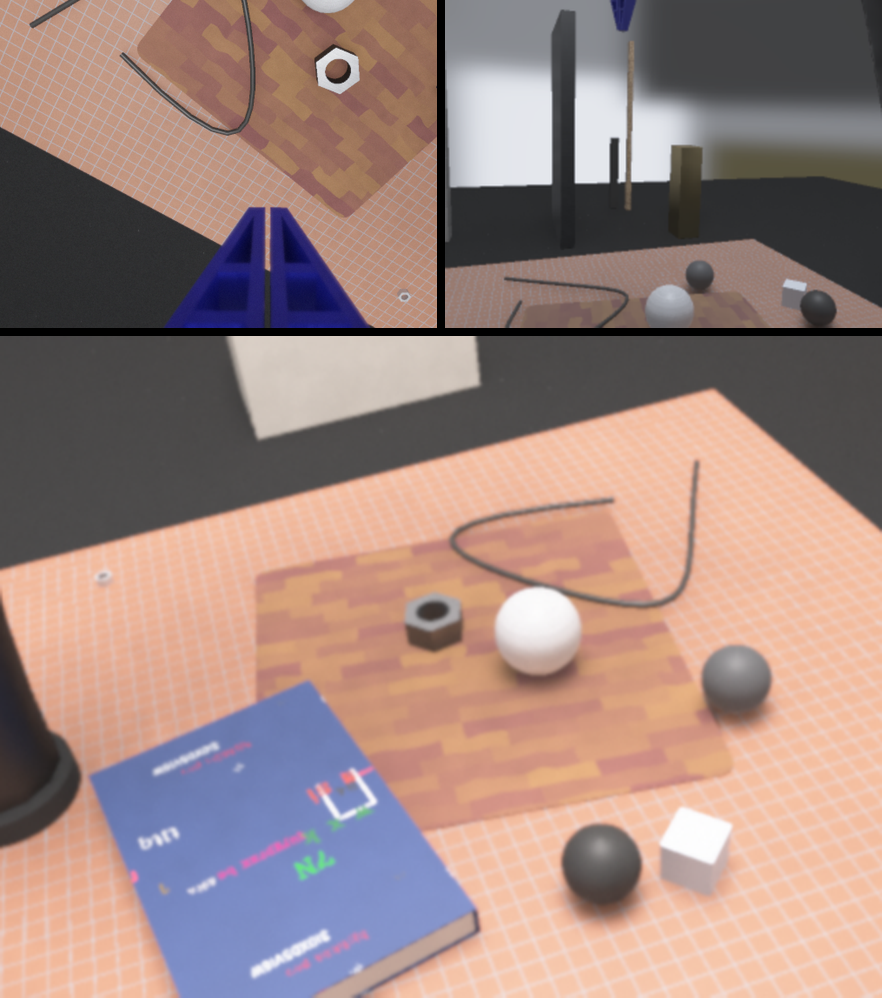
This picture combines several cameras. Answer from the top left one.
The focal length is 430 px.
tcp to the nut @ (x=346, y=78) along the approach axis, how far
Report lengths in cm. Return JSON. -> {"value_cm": 32.9}
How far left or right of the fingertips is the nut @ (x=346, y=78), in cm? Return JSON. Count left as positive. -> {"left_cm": -7.4}
